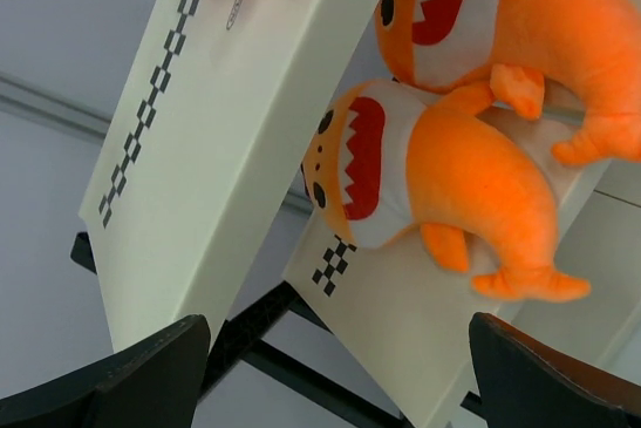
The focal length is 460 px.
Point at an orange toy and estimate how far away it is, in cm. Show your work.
Pixel: (394, 163)
Opposite edges: (377, 248), (526, 157)
Span in pixels = sqrt((526 - 377)^2 + (248 - 157)^2) = 175 px
True span: about 12.3 cm
Distance = focal length * true span / span in pixels = 460 * 12.3 / 175 = 32.3 cm
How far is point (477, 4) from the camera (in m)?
0.269
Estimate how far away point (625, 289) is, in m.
0.429
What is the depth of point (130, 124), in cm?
31.7
